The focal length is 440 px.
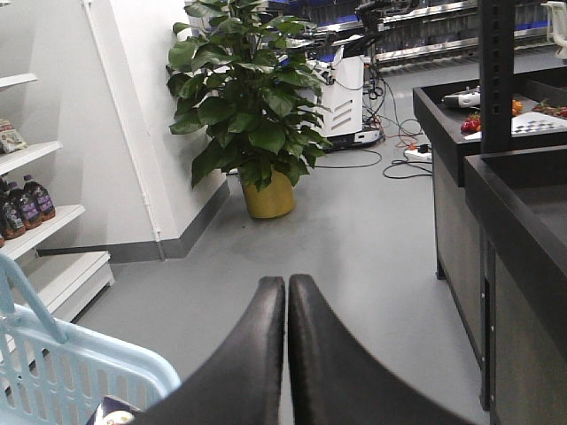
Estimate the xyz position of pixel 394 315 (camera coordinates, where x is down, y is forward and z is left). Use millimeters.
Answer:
(434, 1591, -394)

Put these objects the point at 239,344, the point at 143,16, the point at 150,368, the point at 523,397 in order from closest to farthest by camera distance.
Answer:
the point at 239,344
the point at 150,368
the point at 523,397
the point at 143,16

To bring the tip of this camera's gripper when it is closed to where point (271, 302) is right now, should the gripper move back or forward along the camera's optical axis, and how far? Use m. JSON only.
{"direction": "back", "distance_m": 0.022}

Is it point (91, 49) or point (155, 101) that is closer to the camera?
point (91, 49)

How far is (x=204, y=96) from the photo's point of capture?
2.307 metres

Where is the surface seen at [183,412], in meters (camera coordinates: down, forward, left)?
(0.030, 0.060, 0.014)

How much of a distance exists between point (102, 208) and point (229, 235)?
68.0 cm

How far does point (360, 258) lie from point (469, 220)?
925mm

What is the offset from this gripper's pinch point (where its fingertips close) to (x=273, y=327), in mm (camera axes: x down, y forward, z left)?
(-3, -31, 3)

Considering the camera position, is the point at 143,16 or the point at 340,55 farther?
the point at 340,55

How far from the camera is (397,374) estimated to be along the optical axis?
52.53 inches

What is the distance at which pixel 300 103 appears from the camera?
2293 mm

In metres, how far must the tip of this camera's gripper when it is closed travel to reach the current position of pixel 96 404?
0.293

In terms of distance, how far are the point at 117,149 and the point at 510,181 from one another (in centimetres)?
177.8

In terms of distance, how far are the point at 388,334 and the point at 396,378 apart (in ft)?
5.058

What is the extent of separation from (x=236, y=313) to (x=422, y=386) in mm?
763

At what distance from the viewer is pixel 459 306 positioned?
1.424 metres

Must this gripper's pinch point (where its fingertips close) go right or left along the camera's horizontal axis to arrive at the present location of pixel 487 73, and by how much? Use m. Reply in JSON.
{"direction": "right", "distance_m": 0.374}

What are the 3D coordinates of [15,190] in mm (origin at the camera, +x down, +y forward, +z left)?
(-20, 1814, 1110)

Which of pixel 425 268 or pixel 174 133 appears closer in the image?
pixel 425 268

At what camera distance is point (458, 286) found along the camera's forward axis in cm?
139.4

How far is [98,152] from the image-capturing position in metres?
2.141

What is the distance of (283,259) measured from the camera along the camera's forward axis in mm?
2112

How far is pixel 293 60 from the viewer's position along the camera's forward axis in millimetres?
2306

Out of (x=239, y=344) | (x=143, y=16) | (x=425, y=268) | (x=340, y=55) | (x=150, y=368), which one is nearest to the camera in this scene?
(x=239, y=344)

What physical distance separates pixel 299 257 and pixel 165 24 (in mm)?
1404

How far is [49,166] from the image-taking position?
2.231 meters
